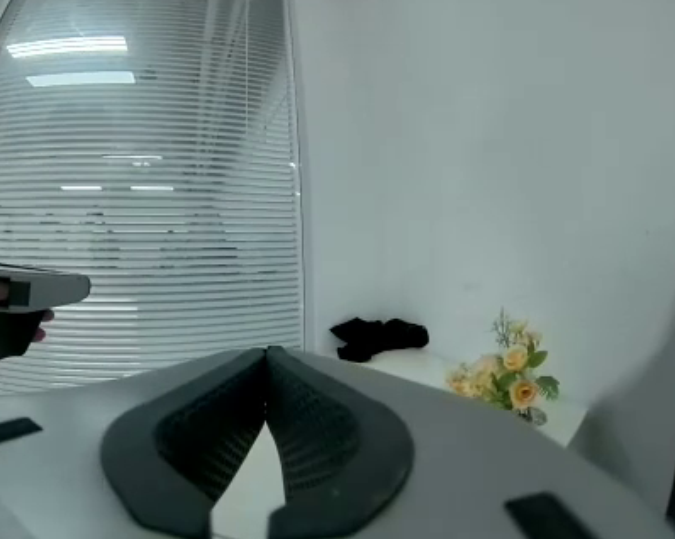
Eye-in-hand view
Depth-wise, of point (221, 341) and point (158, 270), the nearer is point (158, 270).
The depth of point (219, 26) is 21.5 in.
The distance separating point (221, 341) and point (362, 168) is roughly 26.5 in.
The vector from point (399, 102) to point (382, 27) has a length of 12.2 in.
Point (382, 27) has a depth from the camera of 26.6 in.
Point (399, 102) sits 28.1 in from the camera.
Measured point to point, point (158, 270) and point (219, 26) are 32.3 in apart.
